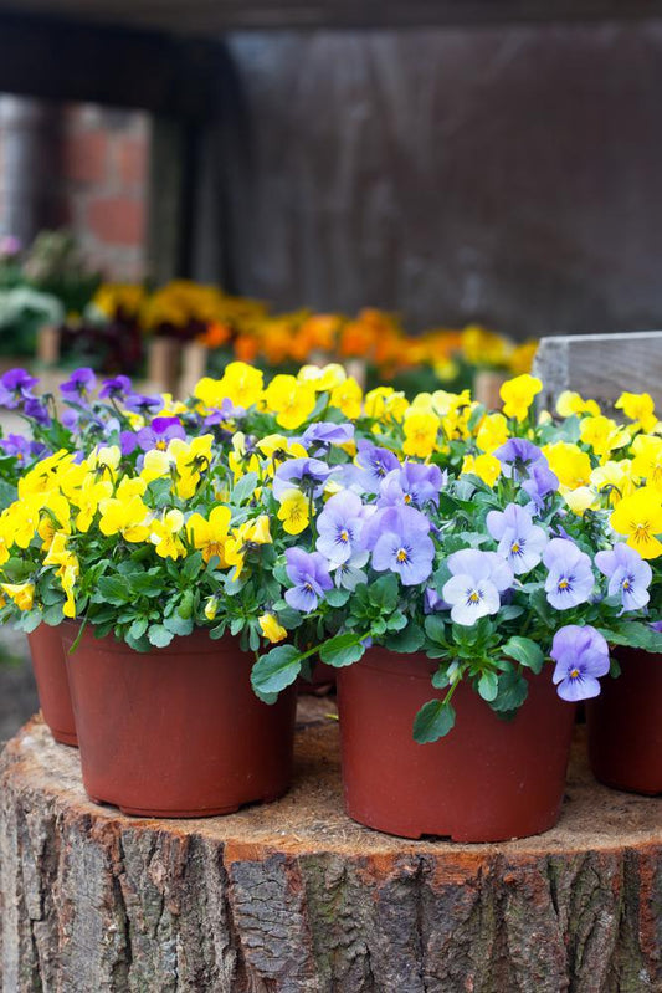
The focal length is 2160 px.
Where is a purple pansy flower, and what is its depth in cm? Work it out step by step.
Position in the image: (476, 584)
Edges: (458, 623), (489, 552)
Span in the image = sqrt((489 - 458)^2 + (623 - 552)^2) = 77 px
Physical span: about 4.0 cm
Distance = focal length * physical span / span in the image = 2160 * 4.0 / 77 = 112.2 cm
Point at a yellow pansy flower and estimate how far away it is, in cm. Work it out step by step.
Position in the image: (246, 541)
Edges: (229, 564), (266, 515)
Span in the image = sqrt((266 - 229)^2 + (564 - 515)^2) = 61 px
Physical span: about 3.3 cm
Distance = focal length * physical span / span in the image = 2160 * 3.3 / 61 = 116.9 cm
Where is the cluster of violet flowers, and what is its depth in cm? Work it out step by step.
Position in the image: (475, 574)
Edges: (273, 492), (646, 604)
Span in the image = sqrt((646 - 273)^2 + (604 - 492)^2) = 389 px
Physical span: about 20.4 cm
Distance = focal length * physical span / span in the image = 2160 * 20.4 / 389 = 113.3 cm
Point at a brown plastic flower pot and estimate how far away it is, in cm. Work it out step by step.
Position in the image: (455, 764)
Edges: (340, 727), (564, 784)
Span in the image = sqrt((564 - 340)^2 + (784 - 727)^2) = 231 px
Physical span: about 12.7 cm
Distance = focal length * physical span / span in the image = 2160 * 12.7 / 231 = 118.8 cm
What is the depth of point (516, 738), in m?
1.177
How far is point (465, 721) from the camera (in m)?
1.167
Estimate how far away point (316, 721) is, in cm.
143.7
